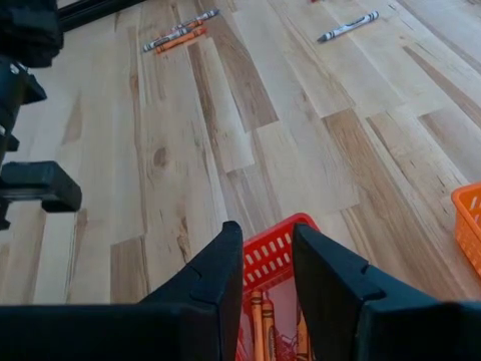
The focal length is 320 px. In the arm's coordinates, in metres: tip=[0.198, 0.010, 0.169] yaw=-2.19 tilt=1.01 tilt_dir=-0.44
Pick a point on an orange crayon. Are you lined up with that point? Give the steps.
Orange crayon: at (256, 300)
Spot straight below the gripper: (316, 336)
Error right in the picture: about -0.045 m
Error up in the picture: about 0.028 m
Picture right, in the arm's axes = (cos(yaw), sin(yaw)) = (cos(-2.19), sin(-2.19)) = (-0.580, -0.814)
Picture up, in the arm's axes = (-sin(yaw), cos(yaw)) = (0.814, -0.580)
Move = error right * picture right + error up * picture up = -0.045 * (-0.580, -0.814) + 0.028 * (0.814, -0.580) = (0.049, 0.020) m
Target = tip + move = (0.198, 0.010) + (0.049, 0.020) = (0.247, 0.030) m
Length of the move = sqrt(0.049^2 + 0.020^2) = 0.053 m
Lined up (within 0.02 m)? 0.053 >= 0.02, so no
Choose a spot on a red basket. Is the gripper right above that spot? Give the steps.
Red basket: at (269, 274)
Spot straight below the gripper: (316, 336)
Error right in the picture: about -0.032 m
Error up in the picture: about 0.048 m
Picture right, in the arm's axes = (cos(yaw), sin(yaw)) = (cos(-2.19), sin(-2.19)) = (-0.580, -0.814)
Picture up, in the arm's axes = (-sin(yaw), cos(yaw)) = (0.814, -0.580)
Move = error right * picture right + error up * picture up = -0.032 * (-0.580, -0.814) + 0.048 * (0.814, -0.580) = (0.058, -0.002) m
Target = tip + move = (0.198, 0.010) + (0.058, -0.002) = (0.256, 0.008) m
Length of the move = sqrt(0.058^2 + (-0.002)^2) = 0.058 m
Lined up (within 0.02 m)? 0.058 >= 0.02, so no
